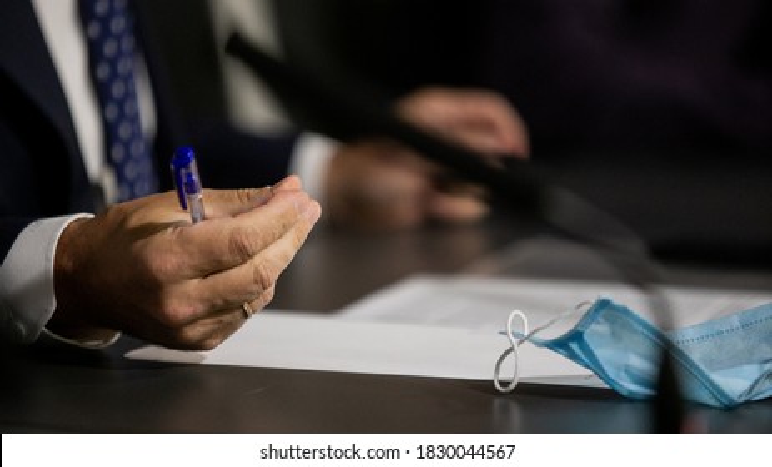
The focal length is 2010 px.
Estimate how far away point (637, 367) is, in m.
0.97
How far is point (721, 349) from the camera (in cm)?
98.3
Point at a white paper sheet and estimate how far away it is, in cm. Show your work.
Position in the image: (367, 351)
Edges: (134, 351), (587, 374)
Size in the image = √((587 − 134)² + (374 − 351)²) = 454 px
True size ≈ 24.0 cm
Distance = focal length × true size / size in the image = 2010 × 24.0 / 454 = 106.3 cm
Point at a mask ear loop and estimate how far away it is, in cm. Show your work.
Position in the image: (524, 339)
Edges: (494, 386), (586, 301)
Size in the image = √((586 − 494)² + (386 − 301)²) = 125 px
True size ≈ 6.2 cm
Distance = focal length × true size / size in the image = 2010 × 6.2 / 125 = 99.7 cm
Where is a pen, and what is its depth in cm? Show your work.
Position in the image: (187, 182)
Edges: (180, 147), (197, 222)
Size in the image = √((197 − 180)² + (222 − 147)²) = 77 px
True size ≈ 3.5 cm
Distance = focal length × true size / size in the image = 2010 × 3.5 / 77 = 91.4 cm
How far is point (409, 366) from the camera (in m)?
1.02
